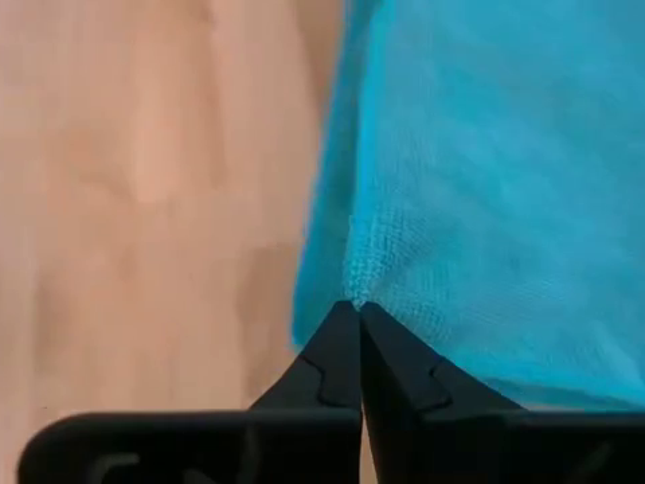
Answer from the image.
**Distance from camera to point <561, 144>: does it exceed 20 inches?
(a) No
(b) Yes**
(a)

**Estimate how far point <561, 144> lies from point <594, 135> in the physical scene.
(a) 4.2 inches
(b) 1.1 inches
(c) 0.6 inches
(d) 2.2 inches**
(c)

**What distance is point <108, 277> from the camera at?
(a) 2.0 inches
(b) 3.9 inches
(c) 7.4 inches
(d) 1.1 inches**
(c)

